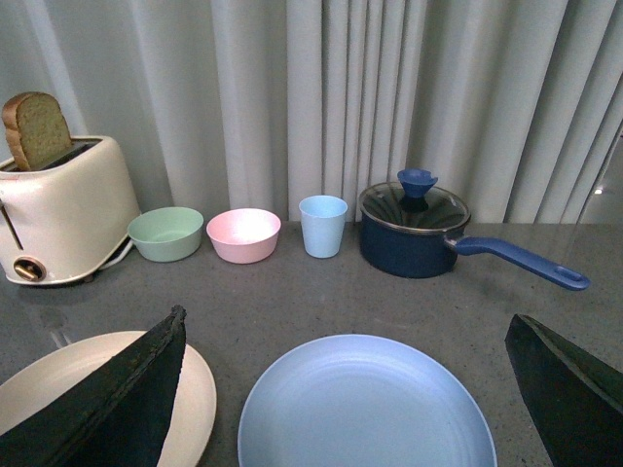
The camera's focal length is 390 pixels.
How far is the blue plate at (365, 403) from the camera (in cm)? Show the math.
Actual size ~ 21.6 cm
Edge pixels: (246, 400), (474, 400)
Apparent size = 474 - 246 = 228 px
Depth = focal length * actual size / apparent size = 390 * 21.6 / 228 = 36.9 cm
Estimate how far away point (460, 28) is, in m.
0.559
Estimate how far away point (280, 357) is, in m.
0.403
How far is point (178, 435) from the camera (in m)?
0.347
